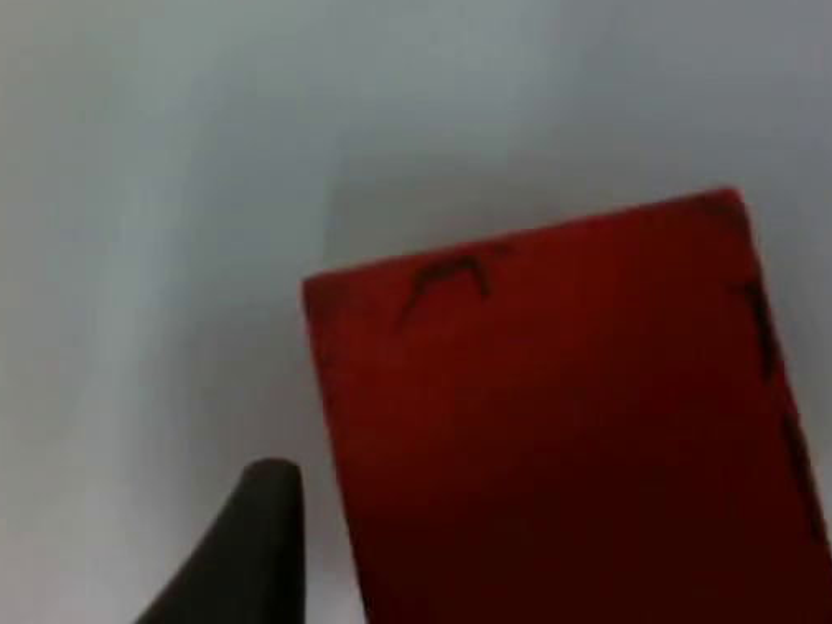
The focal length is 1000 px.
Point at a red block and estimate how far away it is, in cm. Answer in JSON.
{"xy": [564, 428], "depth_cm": 10.4}
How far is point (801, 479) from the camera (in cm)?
10.3
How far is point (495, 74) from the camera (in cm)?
16.0
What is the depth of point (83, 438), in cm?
15.4
